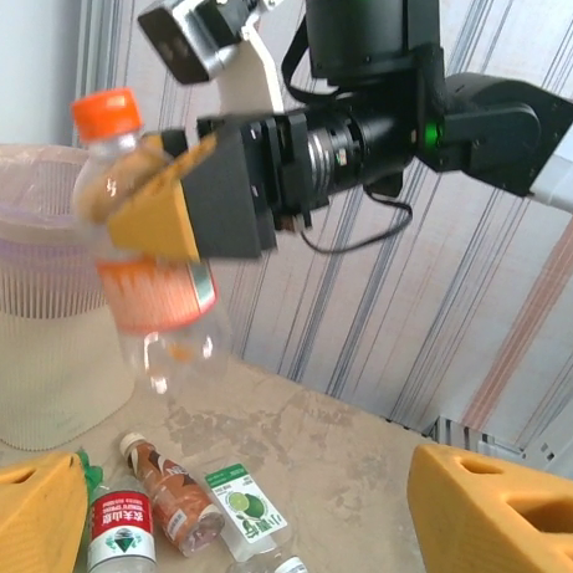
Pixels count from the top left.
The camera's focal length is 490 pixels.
Q: Would the orange cap @ (x=107, y=113) appear on the left or right if this photo were shown mirrored?
A: right
Q: Considering only the bottle @ (x=187, y=515) and the orange cap @ (x=107, y=113), is the bottle @ (x=187, y=515) in the foreground or the background?
A: the background
Q: Pulled directly away from the camera, would the bottle @ (x=187, y=515) lead the way ahead of the orange cap @ (x=107, y=113)?
A: yes
Q: With a dark bar growing down from the image's top, would the bottle @ (x=187, y=515) stay uncovered longer than the orange cap @ (x=107, y=113)?
A: yes
